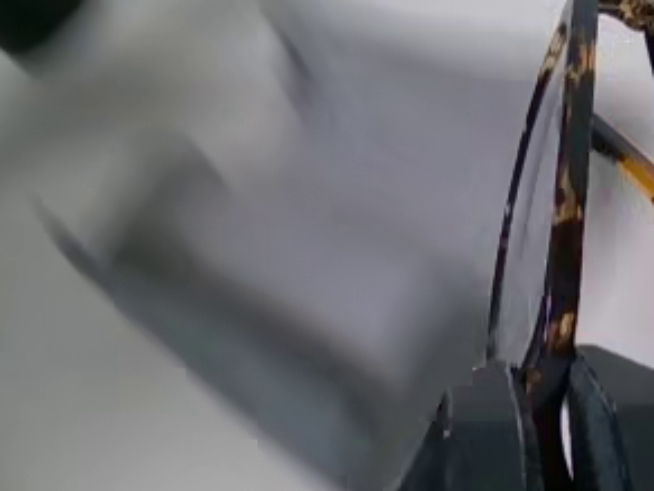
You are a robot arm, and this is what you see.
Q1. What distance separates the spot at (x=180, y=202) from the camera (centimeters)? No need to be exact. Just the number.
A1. 36

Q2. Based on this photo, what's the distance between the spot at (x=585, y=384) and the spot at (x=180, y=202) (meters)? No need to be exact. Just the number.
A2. 0.29

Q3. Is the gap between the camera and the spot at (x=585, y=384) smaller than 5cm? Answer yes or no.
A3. No

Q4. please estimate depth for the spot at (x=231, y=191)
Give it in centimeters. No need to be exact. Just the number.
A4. 34

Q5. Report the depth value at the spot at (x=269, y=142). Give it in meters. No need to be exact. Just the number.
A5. 0.35

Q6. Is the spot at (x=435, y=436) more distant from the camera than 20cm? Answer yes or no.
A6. No

